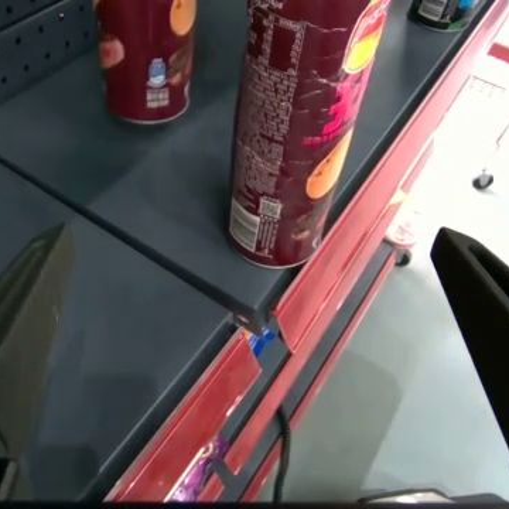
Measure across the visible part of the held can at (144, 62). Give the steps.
True size ≈ 6.2 cm
Endpoints: (101, 62), (192, 62)
Apparent size = 192 - 101 = 91 px
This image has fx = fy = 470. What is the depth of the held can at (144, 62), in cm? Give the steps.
Depth = focal length * true size / apparent size = 470 * 6.2 / 91 = 32.0 cm
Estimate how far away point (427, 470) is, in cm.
109.7
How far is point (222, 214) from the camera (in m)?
0.333
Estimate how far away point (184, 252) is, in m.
0.312
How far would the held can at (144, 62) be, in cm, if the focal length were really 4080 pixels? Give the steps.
Depth = focal length * true size / apparent size = 4080 * 6.2 / 91 = 278.0 cm
